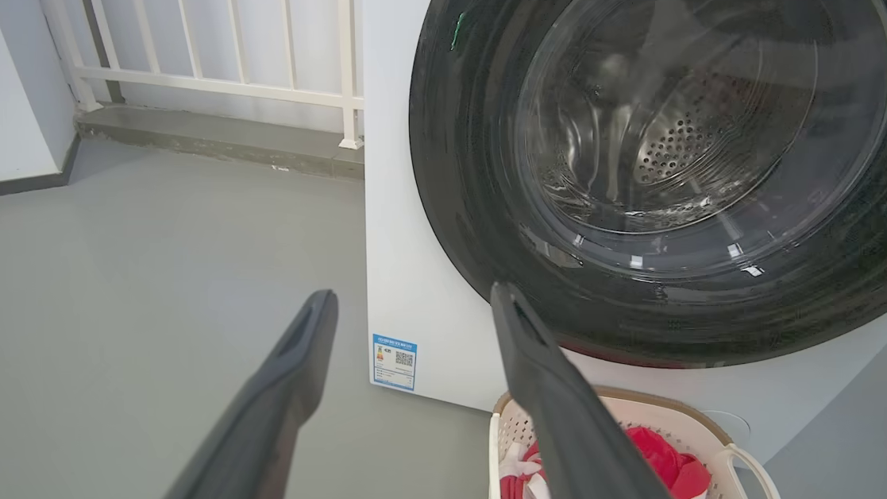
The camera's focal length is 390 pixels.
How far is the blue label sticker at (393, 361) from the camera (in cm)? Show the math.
Real size ≈ 6.1 cm
Edges: (373, 360), (415, 364)
Apparent size = √((415 - 373)² + (364 - 360)²) = 42 px
Distance from the camera = focal length × real size / apparent size = 390 × 6.1 / 42 = 56.6 cm
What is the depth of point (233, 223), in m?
0.947
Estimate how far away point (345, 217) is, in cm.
101.6
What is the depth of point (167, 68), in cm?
114.8
